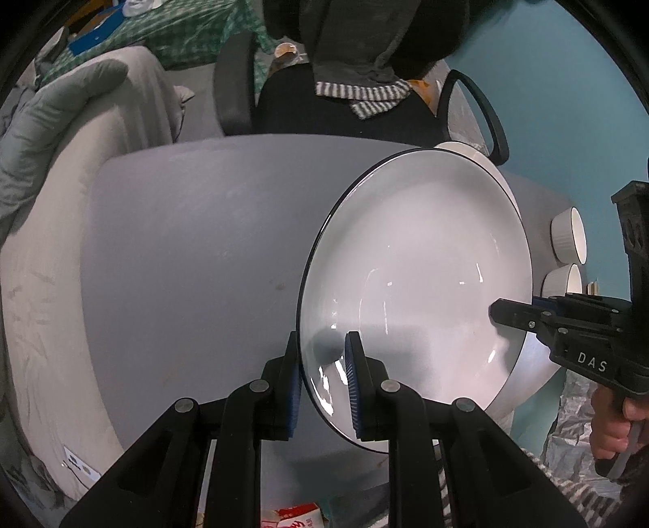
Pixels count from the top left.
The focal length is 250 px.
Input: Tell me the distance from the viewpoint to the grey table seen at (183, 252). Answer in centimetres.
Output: 17.2 cm, roughly.
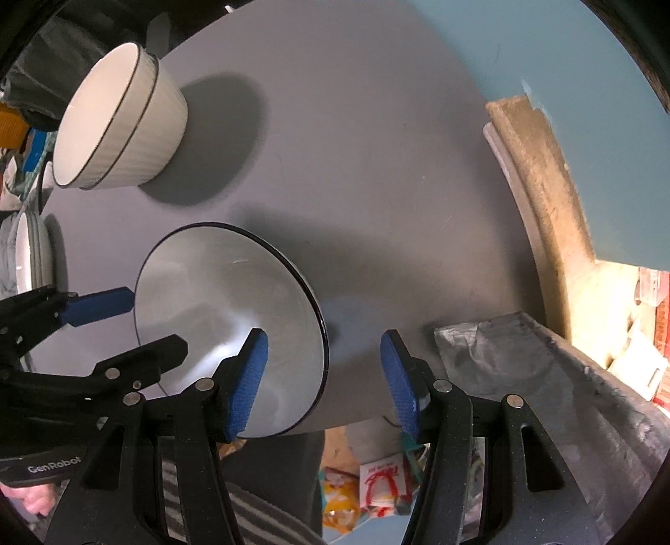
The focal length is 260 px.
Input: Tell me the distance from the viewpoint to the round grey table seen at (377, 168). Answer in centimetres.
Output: 14.2 cm, roughly.
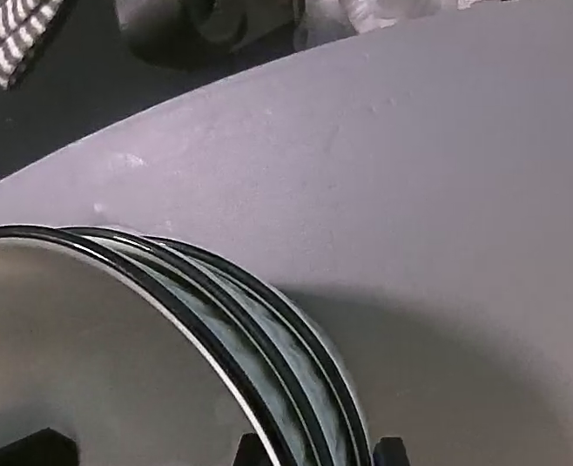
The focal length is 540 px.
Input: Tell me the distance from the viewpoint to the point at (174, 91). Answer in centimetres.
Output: 43.4 cm, roughly.
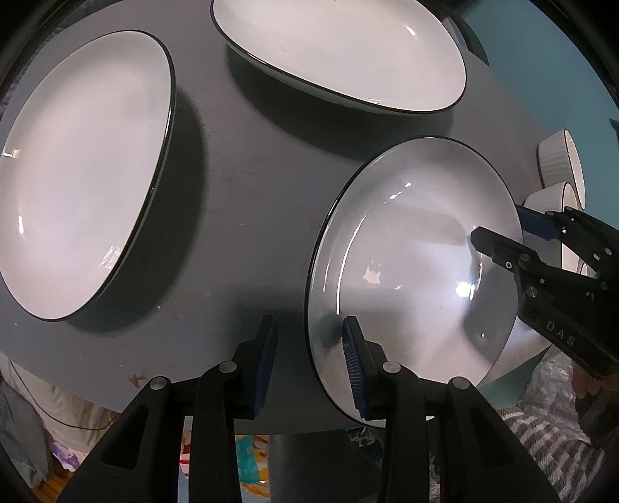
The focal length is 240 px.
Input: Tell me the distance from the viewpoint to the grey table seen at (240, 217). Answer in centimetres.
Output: 11.2 cm, roughly.
